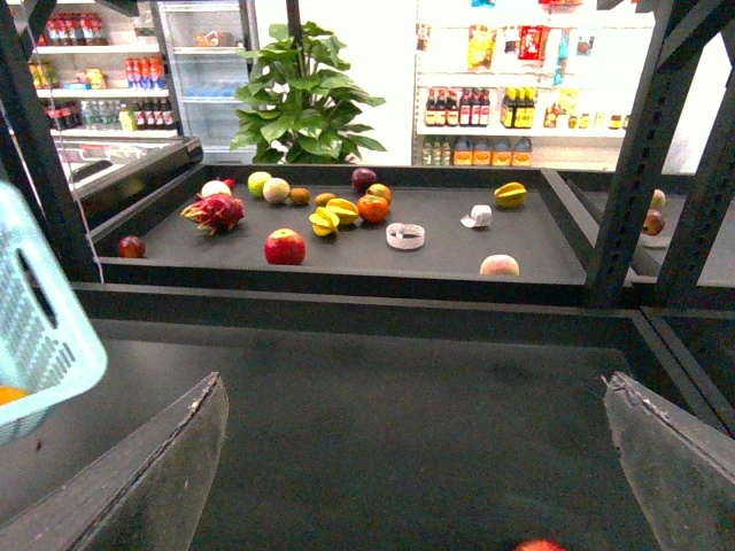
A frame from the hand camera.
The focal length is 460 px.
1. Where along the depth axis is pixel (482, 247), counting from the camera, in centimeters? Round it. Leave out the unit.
116
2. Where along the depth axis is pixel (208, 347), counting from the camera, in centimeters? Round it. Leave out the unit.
81
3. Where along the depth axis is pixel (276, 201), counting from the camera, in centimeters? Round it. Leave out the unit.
144
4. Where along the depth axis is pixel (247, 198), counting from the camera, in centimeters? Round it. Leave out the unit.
149
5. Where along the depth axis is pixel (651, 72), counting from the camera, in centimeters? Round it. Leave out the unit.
61
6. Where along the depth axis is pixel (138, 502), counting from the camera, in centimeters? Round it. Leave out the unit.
7
